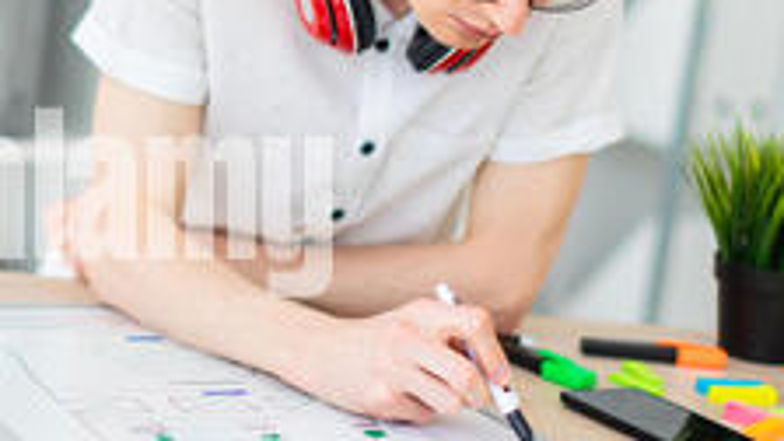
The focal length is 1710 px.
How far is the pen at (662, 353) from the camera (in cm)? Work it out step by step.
Edge pixels: (578, 343), (727, 360)
Real span across the view ≈ 12.8 cm
Apparent span = √((727 - 578)² + (360 - 343)²) = 150 px
Depth = focal length × real span / apparent span = 1710 × 12.8 / 150 = 145.9 cm
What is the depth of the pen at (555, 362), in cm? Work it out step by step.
Edge pixels: (500, 339), (598, 382)
Real span across the view ≈ 8.4 cm
Apparent span = √((598 - 500)² + (382 - 339)²) = 107 px
Depth = focal length × real span / apparent span = 1710 × 8.4 / 107 = 134.2 cm
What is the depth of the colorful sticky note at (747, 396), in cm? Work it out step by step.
Edge pixels: (706, 396), (779, 396)
Real span across the view ≈ 5.8 cm
Apparent span = 779 - 706 = 73 px
Depth = focal length × real span / apparent span = 1710 × 5.8 / 73 = 135.9 cm
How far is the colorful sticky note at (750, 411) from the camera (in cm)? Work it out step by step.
Edge pixels: (723, 404), (769, 418)
Real span across the view ≈ 3.7 cm
Apparent span = √((769 - 723)² + (418 - 404)²) = 48 px
Depth = focal length × real span / apparent span = 1710 × 3.7 / 48 = 131.8 cm
